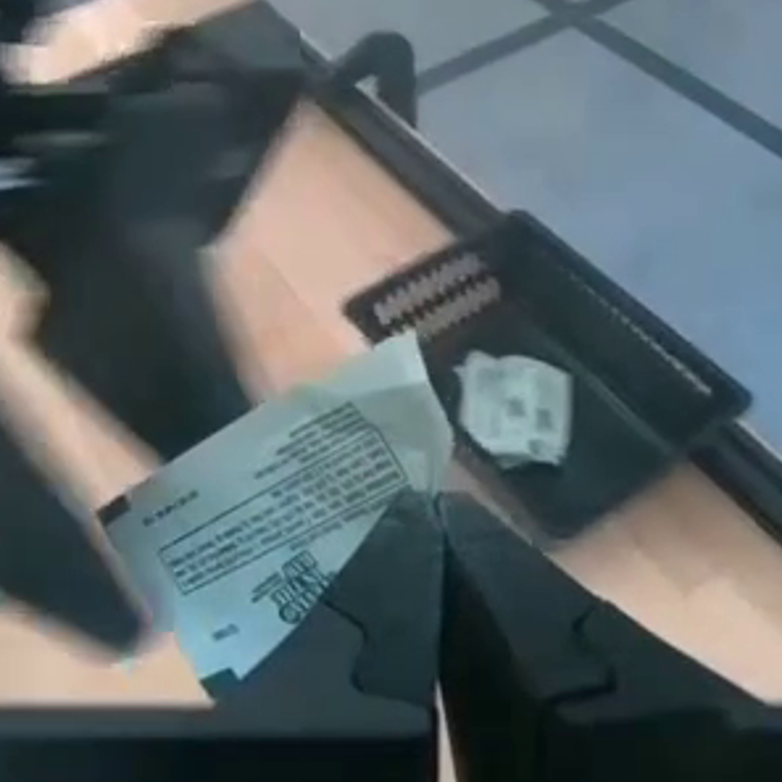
the sachet at (506, 409) - width:
2 in
estimated depth of the black tray at (620, 372):
16 in
